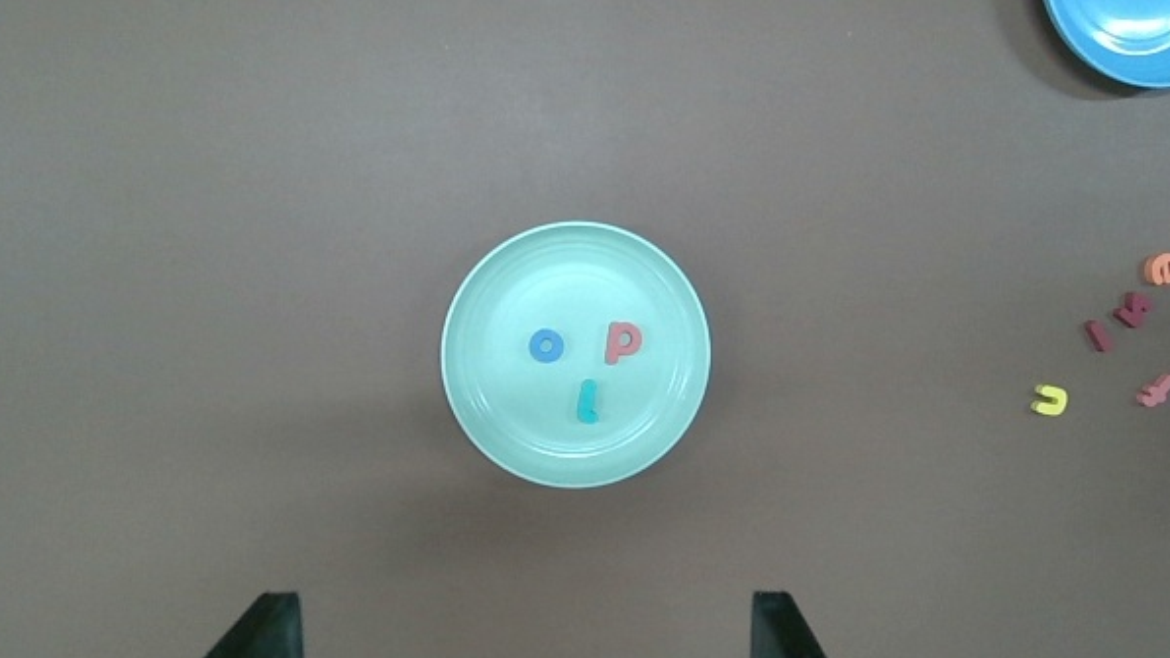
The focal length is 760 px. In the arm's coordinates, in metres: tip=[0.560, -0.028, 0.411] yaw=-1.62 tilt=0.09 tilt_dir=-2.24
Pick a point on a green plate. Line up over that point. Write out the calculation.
Green plate: pixel (578, 340)
Spot straight below the gripper: (524, 328)
Error right in the image ≈ 0.041 m
Error up in the image ≈ -0.010 m
Image right, in the arm's axes = (cos(yaw), sin(yaw)) = (cos(-1.62), sin(-1.62)) = (-0.049, -0.999)
Image up, in the arm's axes = (-sin(yaw), cos(yaw)) = (0.999, -0.049)
Move = error right · image right + error up · image up = 0.041 · (-0.049, -0.999) + (-0.010) · (0.999, -0.049) = (-0.012, -0.040) m
New position = tip + move = (0.560, -0.028) + (-0.012, -0.040) = (0.548, -0.068) m
Distance to move = √((-0.012)² + (-0.040)²) = 0.042 m
Lined up already (within 0.02 m)? 0.042 ≥ 0.02, so no
